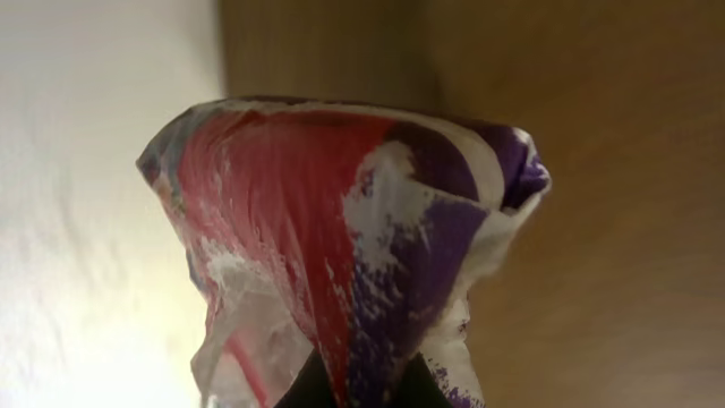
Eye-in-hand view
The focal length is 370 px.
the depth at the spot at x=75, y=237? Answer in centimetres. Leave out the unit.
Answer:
28.4
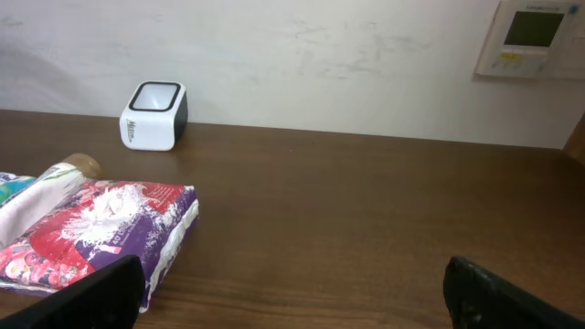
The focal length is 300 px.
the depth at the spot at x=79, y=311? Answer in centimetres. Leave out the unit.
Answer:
6.8
